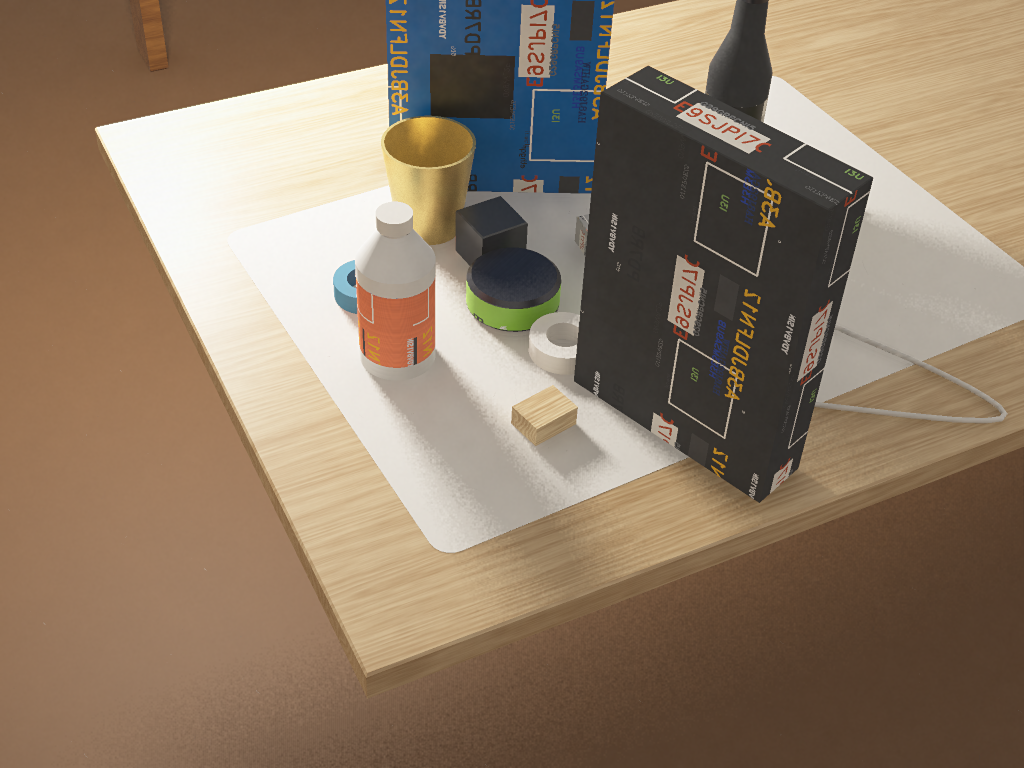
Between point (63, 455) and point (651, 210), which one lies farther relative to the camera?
point (63, 455)

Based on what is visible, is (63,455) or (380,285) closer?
(380,285)

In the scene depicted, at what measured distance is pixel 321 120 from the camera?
1491mm

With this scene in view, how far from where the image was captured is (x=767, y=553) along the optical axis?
74.70 inches

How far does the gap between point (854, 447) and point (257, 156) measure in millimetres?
670

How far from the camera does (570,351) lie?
121.3 centimetres

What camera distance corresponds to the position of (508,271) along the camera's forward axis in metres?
1.263

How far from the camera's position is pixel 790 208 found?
94.3cm

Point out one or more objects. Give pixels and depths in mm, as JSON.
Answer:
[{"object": "block", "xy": [544, 415], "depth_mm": 1153}, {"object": "box", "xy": [713, 276], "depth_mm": 1027}]

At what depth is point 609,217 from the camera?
1075 millimetres

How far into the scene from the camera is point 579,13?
127.5 centimetres

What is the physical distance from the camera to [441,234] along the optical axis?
133.6cm

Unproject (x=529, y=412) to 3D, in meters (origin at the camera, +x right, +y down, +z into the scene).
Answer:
(0.014, 0.023, 1.155)

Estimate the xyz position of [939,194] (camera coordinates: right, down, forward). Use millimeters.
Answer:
(435, -193, 1436)

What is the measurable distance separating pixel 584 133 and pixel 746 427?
40.7cm

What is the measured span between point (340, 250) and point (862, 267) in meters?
0.496

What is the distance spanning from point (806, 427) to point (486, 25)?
473mm

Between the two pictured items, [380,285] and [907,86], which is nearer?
[380,285]
